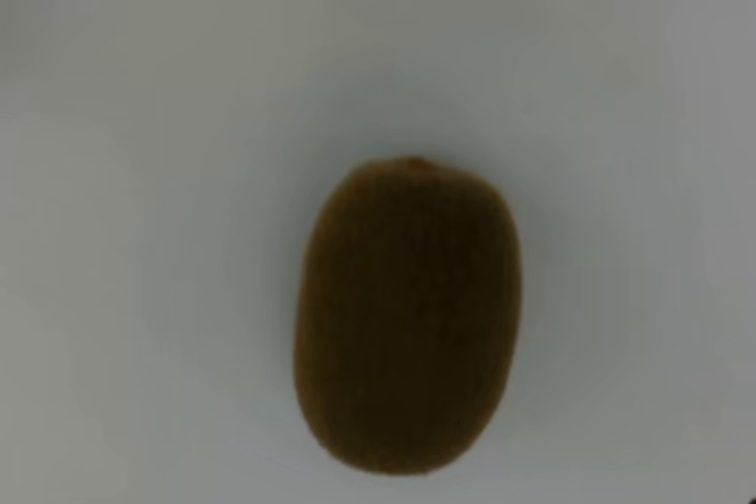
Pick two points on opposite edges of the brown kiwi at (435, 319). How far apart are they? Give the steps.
Real span ~ 5.8 cm
Edge pixels: (300, 301), (515, 331)
Span in pixels = sqrt((515 - 300)**2 + (331 - 301)**2) = 217 px
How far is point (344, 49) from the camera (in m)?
0.225
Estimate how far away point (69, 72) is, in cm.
21.3
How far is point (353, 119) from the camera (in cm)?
22.9
